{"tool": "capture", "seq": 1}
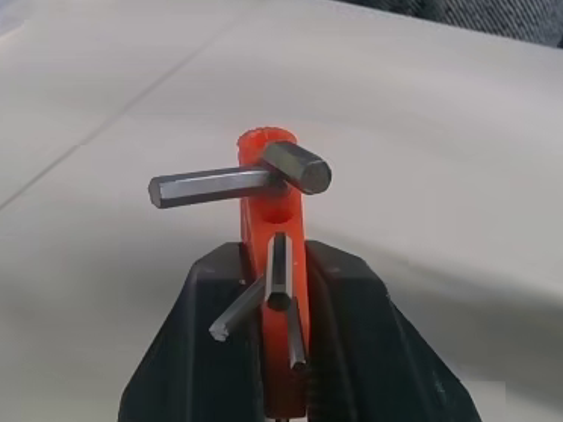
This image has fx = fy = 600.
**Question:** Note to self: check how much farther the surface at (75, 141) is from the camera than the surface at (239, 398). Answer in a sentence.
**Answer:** The extra depth of the surface at (75, 141) over the surface at (239, 398) is 328 mm.

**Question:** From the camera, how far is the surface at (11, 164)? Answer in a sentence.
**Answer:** The image puts the surface at (11, 164) at a depth of 357 mm.

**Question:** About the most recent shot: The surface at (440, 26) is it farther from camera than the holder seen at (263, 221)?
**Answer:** yep

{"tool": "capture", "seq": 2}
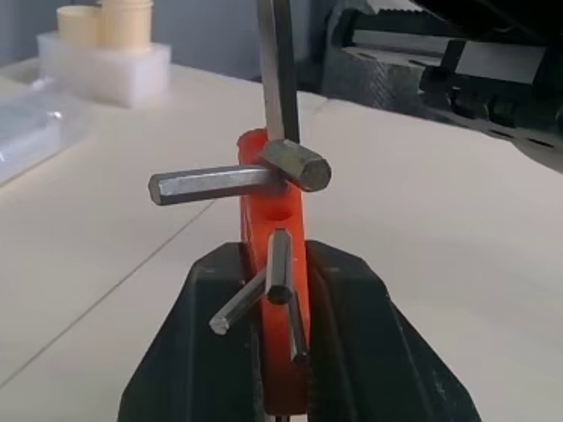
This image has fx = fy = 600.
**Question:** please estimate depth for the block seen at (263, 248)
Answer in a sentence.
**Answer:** From where the picture was taken, the block seen at (263, 248) is about 83 mm away.

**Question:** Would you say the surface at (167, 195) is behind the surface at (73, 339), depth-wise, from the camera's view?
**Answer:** nope

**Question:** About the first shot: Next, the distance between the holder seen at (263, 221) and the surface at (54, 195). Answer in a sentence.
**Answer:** The distance from the holder seen at (263, 221) to the surface at (54, 195) is 289 mm.

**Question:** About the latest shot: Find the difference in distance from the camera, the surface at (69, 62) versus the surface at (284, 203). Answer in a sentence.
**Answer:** The surface at (69, 62) is more remote from the camera than the surface at (284, 203) by 572 mm.

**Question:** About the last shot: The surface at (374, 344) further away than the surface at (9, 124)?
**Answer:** nope

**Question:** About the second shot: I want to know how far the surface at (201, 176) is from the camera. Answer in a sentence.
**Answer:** The depth of the surface at (201, 176) is 83 mm.

